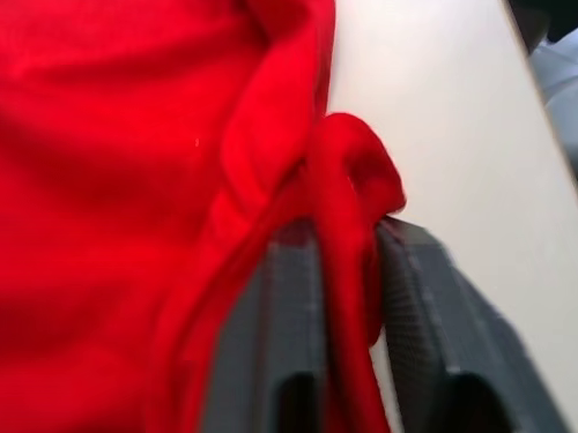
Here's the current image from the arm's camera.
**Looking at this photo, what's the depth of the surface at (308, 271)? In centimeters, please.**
6.9 cm.

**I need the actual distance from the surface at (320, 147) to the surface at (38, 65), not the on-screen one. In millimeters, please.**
123 mm.

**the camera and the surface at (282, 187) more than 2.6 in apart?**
Yes.

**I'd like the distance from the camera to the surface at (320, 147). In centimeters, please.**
9.0 cm.

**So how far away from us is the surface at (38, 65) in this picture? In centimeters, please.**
15.9 cm.

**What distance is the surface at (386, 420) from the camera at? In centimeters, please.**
7.3 cm.

